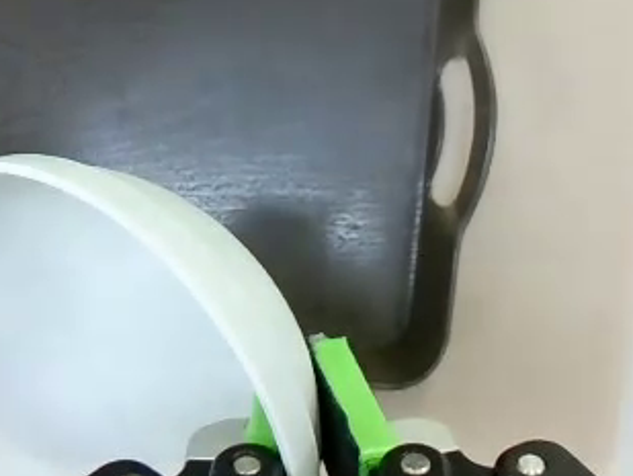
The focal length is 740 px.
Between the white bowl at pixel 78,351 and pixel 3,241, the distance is 1.4 in.
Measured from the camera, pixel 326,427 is 5.8 in away.
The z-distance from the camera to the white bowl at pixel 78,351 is 7.5 in.
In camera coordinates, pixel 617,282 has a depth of 16.5 in.
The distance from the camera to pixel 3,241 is 7.0 in.
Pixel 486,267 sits 16.5 in from the camera.
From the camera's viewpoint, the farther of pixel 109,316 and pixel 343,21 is pixel 343,21.
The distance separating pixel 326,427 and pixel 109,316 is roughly 2.7 in.
